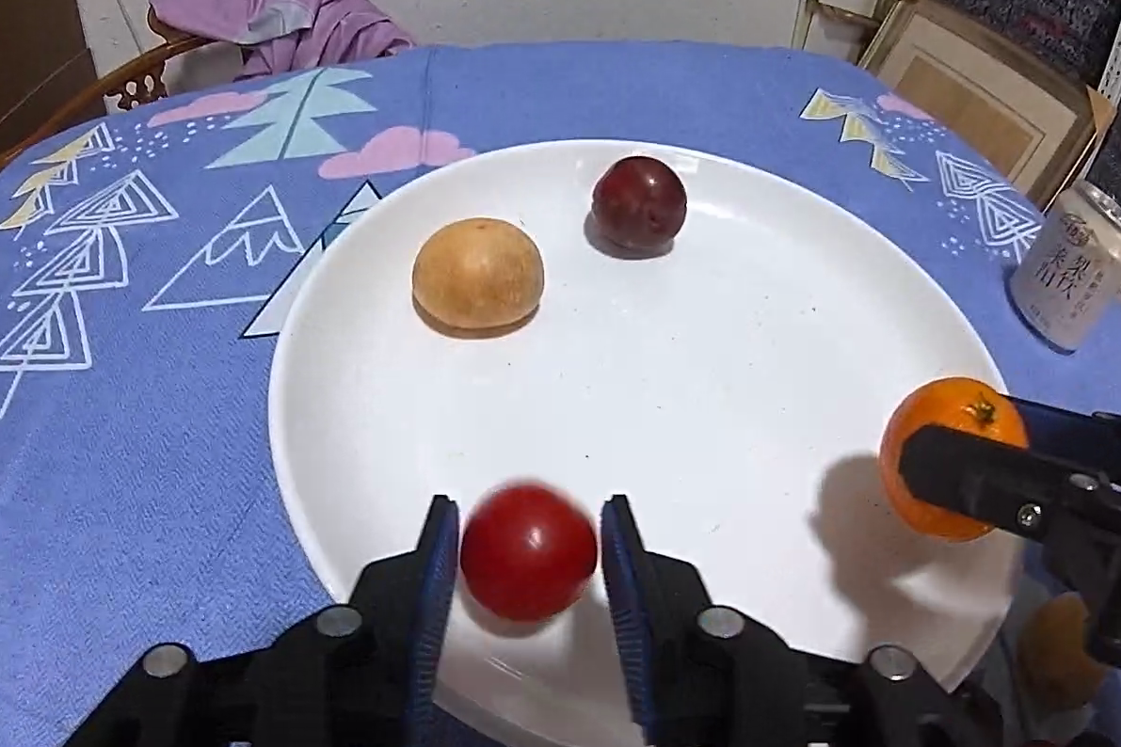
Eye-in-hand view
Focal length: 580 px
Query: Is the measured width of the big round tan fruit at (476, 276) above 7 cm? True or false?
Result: False
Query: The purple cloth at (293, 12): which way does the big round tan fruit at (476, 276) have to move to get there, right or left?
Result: Left
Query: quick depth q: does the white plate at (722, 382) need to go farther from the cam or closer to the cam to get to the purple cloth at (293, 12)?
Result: Farther
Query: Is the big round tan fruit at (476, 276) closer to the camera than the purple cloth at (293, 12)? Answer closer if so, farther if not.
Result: Closer
